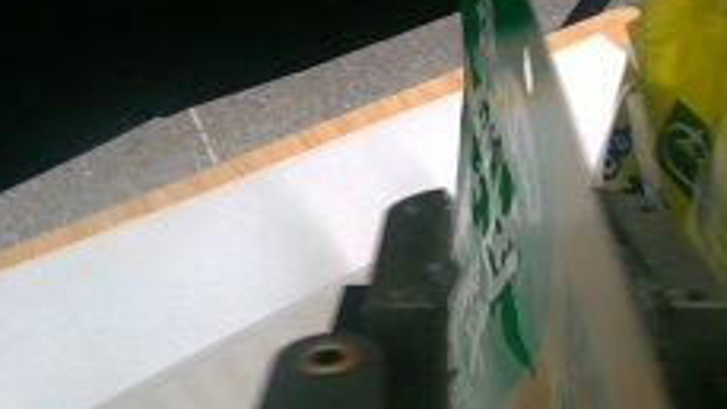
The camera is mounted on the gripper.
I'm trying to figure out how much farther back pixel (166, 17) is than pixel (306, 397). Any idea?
roughly 1.185 m
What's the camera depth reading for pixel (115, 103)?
roughly 1.344 m
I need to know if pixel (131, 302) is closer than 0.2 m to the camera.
no
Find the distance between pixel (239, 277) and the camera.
roughly 0.386 m
